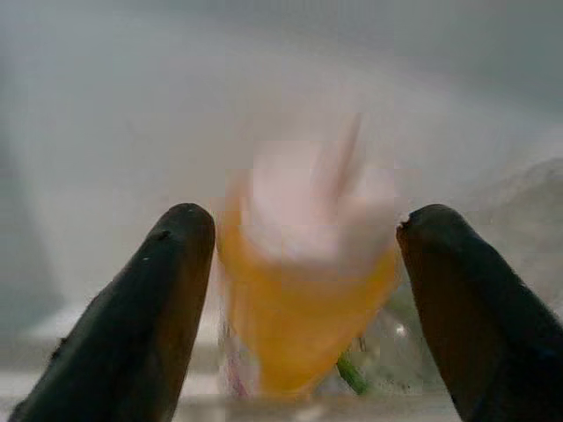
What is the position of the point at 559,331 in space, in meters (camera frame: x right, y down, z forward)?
(0.046, 0.020, 0.058)

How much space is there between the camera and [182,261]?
0.240 feet

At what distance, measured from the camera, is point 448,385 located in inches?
2.94

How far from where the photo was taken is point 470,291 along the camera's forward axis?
69mm

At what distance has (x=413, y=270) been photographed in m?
0.09

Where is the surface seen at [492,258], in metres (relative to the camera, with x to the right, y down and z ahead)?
(0.043, 0.010, 0.071)

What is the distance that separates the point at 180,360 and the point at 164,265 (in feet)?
0.06

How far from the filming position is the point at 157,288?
0.06 m

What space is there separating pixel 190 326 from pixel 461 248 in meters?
0.06

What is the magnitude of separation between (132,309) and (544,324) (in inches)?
2.74

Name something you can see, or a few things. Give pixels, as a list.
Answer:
- pale cap (297, 215)

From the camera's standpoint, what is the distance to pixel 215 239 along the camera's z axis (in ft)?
0.31

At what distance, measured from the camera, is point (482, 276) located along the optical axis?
0.07m

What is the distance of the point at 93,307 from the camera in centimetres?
6.2
